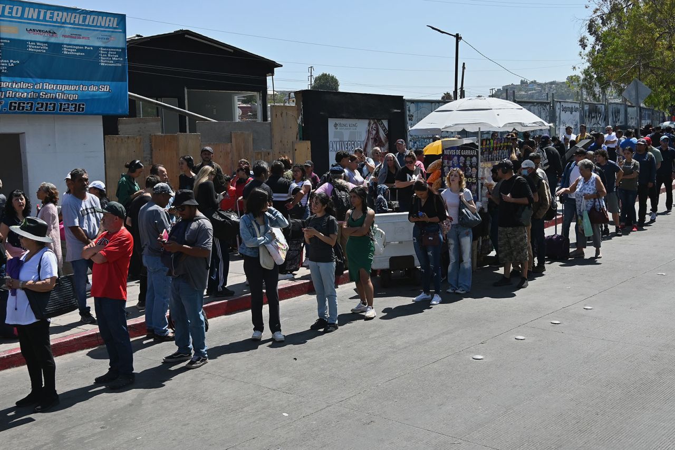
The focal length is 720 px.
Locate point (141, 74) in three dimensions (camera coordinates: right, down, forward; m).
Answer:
(-6.57, -5.06, 23.97)

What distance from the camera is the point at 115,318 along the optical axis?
22.6 feet

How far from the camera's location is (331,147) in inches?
862

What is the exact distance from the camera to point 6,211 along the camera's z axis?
29.0ft

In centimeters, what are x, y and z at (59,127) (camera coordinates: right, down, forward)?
(-493, -173, 1269)

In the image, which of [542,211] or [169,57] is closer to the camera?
[542,211]

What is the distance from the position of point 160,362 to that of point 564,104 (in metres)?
31.8

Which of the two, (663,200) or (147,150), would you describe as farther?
(663,200)

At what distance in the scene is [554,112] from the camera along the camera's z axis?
34.7 meters

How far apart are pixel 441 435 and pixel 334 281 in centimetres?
353

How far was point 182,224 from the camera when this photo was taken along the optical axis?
7.48m

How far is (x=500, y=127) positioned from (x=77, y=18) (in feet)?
25.7

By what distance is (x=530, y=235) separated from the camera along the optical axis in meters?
11.7

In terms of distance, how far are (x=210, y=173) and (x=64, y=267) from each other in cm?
325

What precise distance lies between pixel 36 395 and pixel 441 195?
626 cm

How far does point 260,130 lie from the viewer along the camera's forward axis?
17266mm

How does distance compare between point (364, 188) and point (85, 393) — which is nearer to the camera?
point (85, 393)

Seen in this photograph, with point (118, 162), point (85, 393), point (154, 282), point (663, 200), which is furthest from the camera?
point (663, 200)

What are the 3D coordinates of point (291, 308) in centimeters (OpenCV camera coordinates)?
(-66, 120, 1025)

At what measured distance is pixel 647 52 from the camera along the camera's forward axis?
3906 cm

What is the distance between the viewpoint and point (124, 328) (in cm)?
695

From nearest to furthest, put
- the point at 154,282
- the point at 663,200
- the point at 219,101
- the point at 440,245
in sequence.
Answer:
the point at 154,282, the point at 440,245, the point at 663,200, the point at 219,101

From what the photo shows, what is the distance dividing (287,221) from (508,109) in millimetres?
6836
